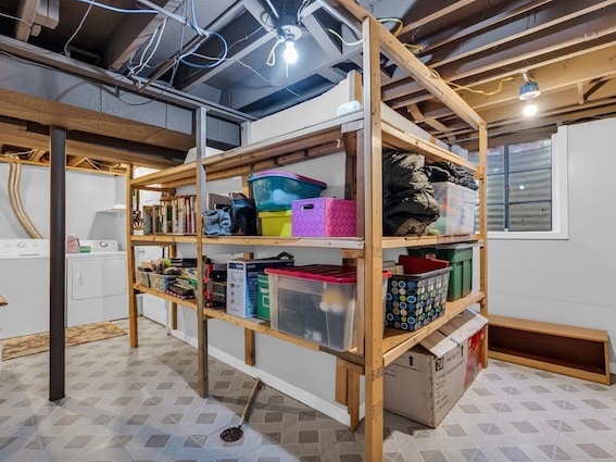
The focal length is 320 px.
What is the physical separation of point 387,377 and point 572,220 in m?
2.20

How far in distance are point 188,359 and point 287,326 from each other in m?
1.75

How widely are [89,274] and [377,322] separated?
3317 millimetres

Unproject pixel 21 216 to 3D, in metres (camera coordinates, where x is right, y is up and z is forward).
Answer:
(-0.99, 0.05, 1.12)

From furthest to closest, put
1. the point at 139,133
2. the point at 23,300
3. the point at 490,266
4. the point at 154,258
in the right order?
the point at 154,258 → the point at 490,266 → the point at 139,133 → the point at 23,300

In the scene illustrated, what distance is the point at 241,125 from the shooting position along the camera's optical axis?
2.70 metres

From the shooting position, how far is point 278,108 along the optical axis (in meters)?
2.57

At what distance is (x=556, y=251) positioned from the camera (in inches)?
112

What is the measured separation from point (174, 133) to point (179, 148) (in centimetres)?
50

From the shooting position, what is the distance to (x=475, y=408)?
209 cm

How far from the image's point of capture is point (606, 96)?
7.56 ft

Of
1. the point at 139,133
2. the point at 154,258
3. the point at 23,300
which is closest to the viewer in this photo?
the point at 23,300

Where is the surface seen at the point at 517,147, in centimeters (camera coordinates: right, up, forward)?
(221, 88, 333)

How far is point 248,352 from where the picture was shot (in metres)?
2.56

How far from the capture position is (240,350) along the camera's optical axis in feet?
8.89

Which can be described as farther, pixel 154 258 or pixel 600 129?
pixel 154 258

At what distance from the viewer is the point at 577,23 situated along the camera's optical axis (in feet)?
5.25

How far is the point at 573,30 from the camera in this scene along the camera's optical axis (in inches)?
63.7

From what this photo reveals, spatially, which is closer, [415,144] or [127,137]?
[415,144]

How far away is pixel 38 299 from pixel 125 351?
1879 mm

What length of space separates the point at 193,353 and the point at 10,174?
2416mm

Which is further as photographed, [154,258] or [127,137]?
[154,258]

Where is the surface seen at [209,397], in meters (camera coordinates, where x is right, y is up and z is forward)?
(-0.70, -1.18, 2.27)
